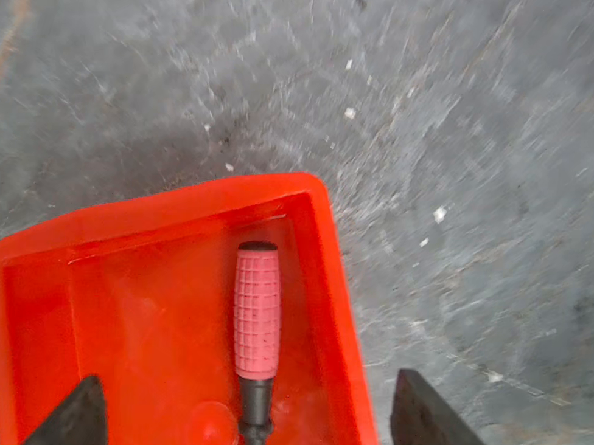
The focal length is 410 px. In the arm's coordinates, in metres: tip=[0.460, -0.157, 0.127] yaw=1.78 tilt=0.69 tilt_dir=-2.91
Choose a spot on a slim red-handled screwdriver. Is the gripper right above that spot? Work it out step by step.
Slim red-handled screwdriver: pixel (256, 275)
Where the gripper would land: (249, 346)
Offset right in the picture ≈ 0.004 m
Offset up in the picture ≈ 0.028 m
Picture right, in the arm's axes = (cos(yaw), sin(yaw)) = (cos(1.78), sin(1.78)) = (-0.208, 0.978)
Picture up, in the arm's axes = (-sin(yaw), cos(yaw)) = (-0.978, -0.208)
Move = offset right · picture right + offset up · picture up = 0.004 · (-0.208, 0.978) + 0.028 · (-0.978, -0.208) = (-0.028, -0.002) m
Goal = tip + move = (0.460, -0.157) + (-0.028, -0.002) = (0.432, -0.159) m
Length of the move = √((-0.028)² + (-0.002)²) = 0.028 m
Lined up (within 0.02 m)? 0.028 ≥ 0.02, so no
